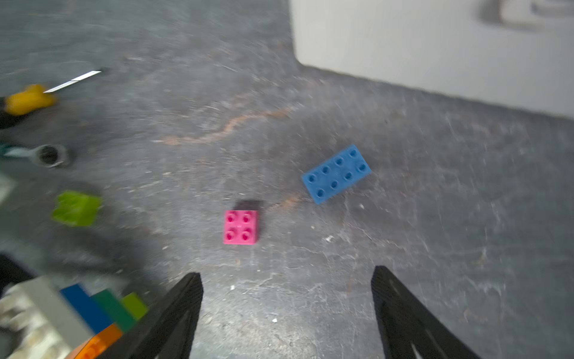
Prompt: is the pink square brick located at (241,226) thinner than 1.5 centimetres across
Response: No.

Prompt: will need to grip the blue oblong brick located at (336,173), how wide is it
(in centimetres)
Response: 3.3 centimetres.

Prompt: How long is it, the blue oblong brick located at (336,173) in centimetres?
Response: 6.5 centimetres.

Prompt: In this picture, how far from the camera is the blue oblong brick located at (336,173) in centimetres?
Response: 20.5 centimetres.

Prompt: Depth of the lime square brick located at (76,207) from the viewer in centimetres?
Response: 22.7 centimetres.

